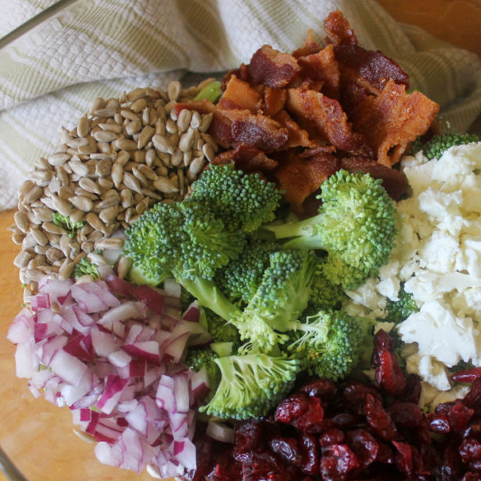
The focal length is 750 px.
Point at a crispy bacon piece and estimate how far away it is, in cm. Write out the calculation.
Location: (393, 120)
Edge pixels: (366, 137), (428, 98)
Size in the image = √((428 − 366)² + (137 − 98)²) = 73 px
True size ≈ 3.0 cm
Distance from the camera = focal length × true size ÷ size in the image = 750 × 3.0 ÷ 73 = 30.8 cm
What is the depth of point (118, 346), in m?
0.282
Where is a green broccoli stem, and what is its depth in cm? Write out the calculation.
Location: (208, 296)
Edge pixels: (174, 274), (236, 314)
Size in the image = √((236 − 174)² + (314 − 274)²) = 74 px
True size ≈ 2.9 cm
Distance from the camera = focal length × true size ÷ size in the image = 750 × 2.9 ÷ 74 = 29.4 cm
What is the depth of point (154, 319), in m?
0.291
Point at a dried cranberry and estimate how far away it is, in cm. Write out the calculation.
Location: (387, 366)
Edge pixels: (378, 331), (396, 395)
Size in the image = √((396 − 378)² + (395 − 331)²) = 66 px
True size ≈ 2.5 cm
Distance from the camera = focal length × true size ÷ size in the image = 750 × 2.5 ÷ 66 = 28.4 cm
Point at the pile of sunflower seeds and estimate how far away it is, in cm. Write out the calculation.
Location: (107, 181)
Edge pixels: (18, 266), (210, 81)
Size in the image = √((210 − 18)² + (266 − 81)²) = 267 px
True size ≈ 10.9 cm
Distance from the camera = focal length × true size ÷ size in the image = 750 × 10.9 ÷ 267 = 30.6 cm
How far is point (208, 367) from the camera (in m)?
0.292
